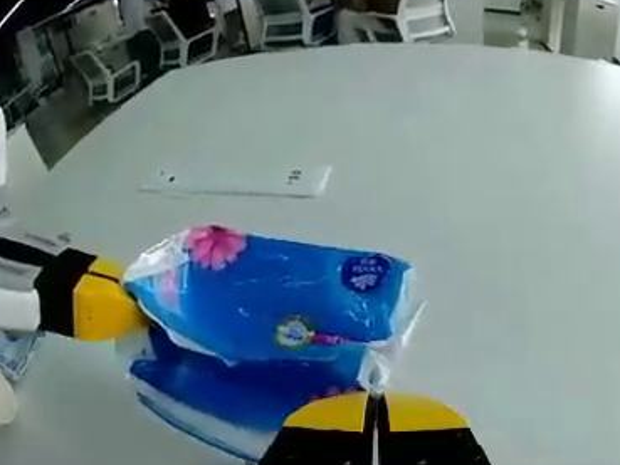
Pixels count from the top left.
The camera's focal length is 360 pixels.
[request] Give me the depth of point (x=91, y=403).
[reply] 25.9 centimeters.
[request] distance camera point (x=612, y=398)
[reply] 16.3 centimeters.
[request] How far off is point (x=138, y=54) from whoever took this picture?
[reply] 283.0 centimeters.
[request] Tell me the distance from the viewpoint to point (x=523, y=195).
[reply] 32.7 centimeters.
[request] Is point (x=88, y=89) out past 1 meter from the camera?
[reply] Yes.
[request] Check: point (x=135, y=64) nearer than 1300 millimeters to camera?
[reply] No.
